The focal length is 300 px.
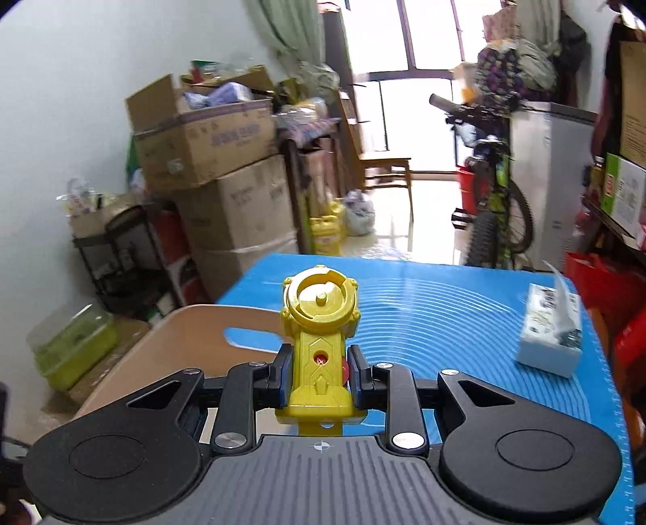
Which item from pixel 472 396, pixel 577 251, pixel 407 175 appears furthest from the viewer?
pixel 407 175

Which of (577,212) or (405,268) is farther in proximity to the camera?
(577,212)

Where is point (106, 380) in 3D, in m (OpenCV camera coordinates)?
(-0.216, 0.095, 0.232)

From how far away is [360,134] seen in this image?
1991 mm

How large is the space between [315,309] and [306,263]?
502 millimetres

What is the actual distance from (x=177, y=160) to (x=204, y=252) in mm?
368

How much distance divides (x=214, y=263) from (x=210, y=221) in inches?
6.72

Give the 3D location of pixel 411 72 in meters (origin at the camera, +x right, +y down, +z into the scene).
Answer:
(0.825, -1.985, 2.217)

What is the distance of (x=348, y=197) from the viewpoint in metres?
1.792

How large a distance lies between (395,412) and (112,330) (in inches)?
39.54

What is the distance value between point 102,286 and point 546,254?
6.309 feet

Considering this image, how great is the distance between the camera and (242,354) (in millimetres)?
347

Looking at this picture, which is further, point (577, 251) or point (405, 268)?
point (577, 251)

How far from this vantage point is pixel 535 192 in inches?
44.95

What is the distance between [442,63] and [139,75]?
250.5 centimetres

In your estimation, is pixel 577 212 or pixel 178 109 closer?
pixel 178 109

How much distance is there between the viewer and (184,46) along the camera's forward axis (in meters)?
1.157

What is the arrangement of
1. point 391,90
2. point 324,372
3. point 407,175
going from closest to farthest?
point 324,372, point 407,175, point 391,90

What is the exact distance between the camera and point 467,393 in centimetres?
7.8

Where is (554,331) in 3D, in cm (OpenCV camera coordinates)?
(28.3, 5.8, 28.6)

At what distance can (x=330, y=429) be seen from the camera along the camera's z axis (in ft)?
0.339

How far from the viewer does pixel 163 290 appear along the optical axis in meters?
1.030

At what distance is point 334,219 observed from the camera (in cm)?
148.2
